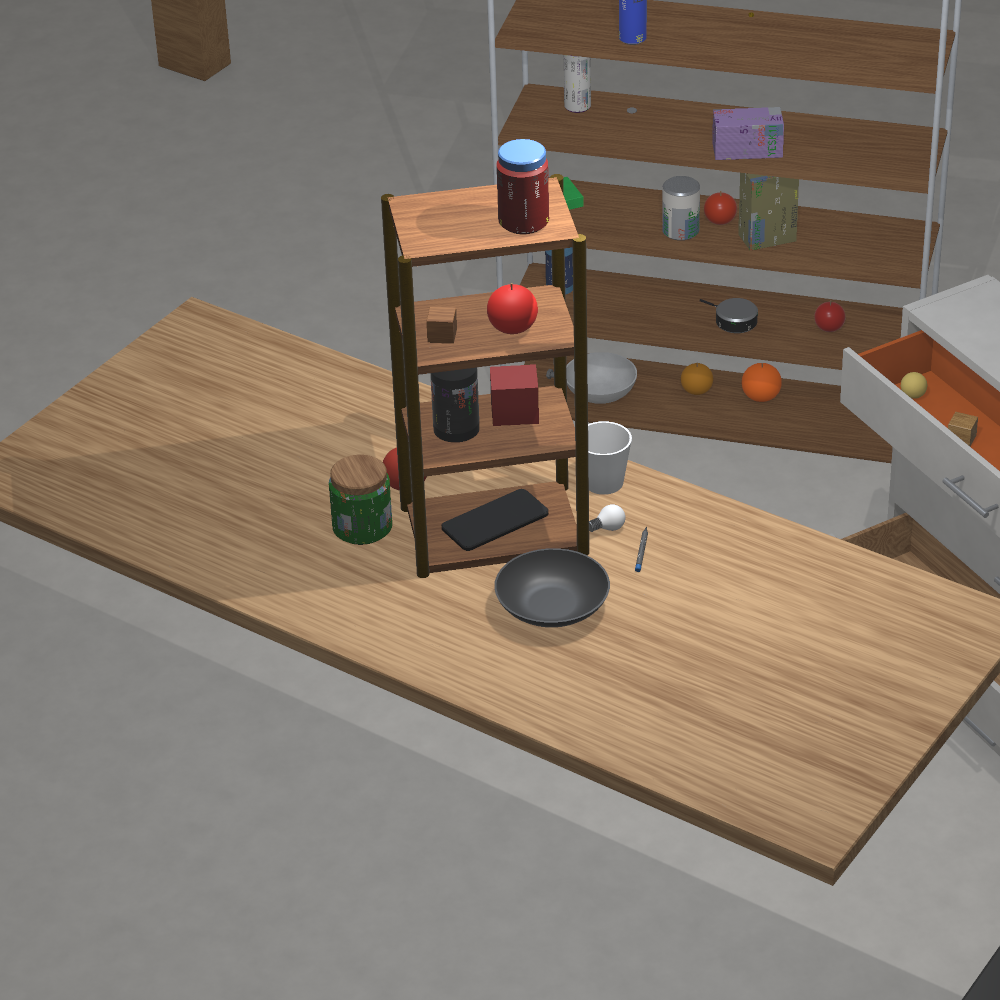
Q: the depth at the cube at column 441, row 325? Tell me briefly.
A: 3.80 metres, roughly.
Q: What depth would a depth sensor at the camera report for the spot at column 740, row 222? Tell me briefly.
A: It's roughly 5.54 metres from the lens.
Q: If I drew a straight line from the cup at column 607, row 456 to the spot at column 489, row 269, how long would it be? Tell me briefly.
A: Close to 2.28 metres.
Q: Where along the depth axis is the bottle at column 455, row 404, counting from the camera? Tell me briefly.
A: The camera is 3.89 metres from the bottle at column 455, row 404.
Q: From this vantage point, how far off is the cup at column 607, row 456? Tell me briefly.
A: Its depth is about 4.07 metres.
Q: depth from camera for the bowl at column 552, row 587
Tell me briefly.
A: About 3.96 metres from the camera.
